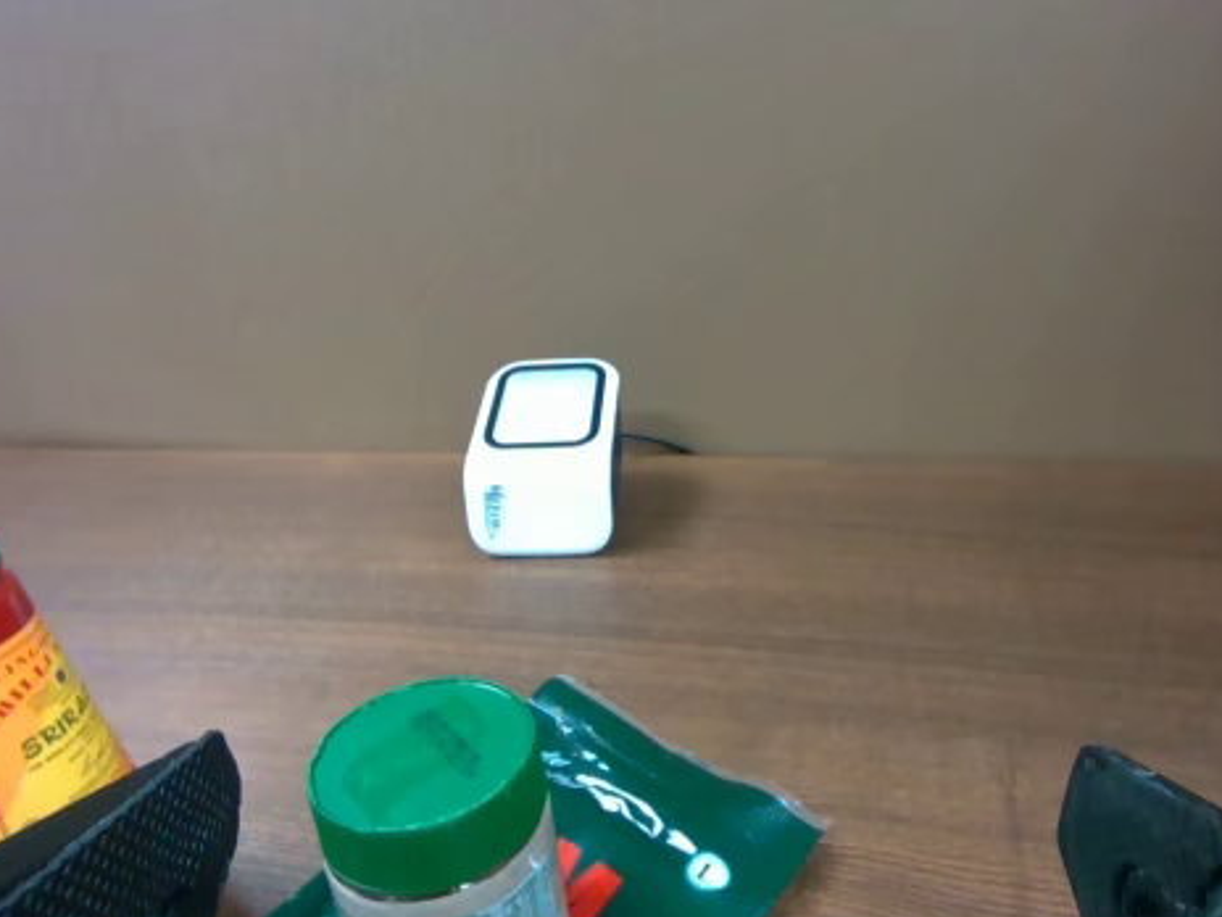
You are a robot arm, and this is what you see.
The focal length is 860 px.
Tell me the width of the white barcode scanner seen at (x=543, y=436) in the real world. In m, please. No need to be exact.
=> Approximately 0.09 m
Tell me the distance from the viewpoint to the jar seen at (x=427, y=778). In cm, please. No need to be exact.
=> Approximately 23 cm
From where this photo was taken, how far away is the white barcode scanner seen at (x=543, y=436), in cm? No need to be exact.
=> Approximately 52 cm
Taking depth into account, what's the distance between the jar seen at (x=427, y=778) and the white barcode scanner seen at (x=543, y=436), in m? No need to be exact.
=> Approximately 0.31 m
